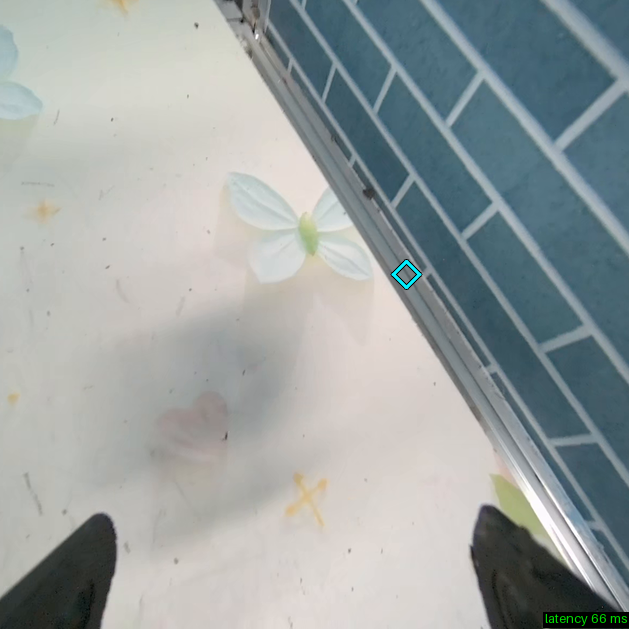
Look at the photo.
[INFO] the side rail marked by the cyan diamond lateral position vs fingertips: right by 0.100 metres
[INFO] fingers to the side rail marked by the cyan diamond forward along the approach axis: 0.218 metres
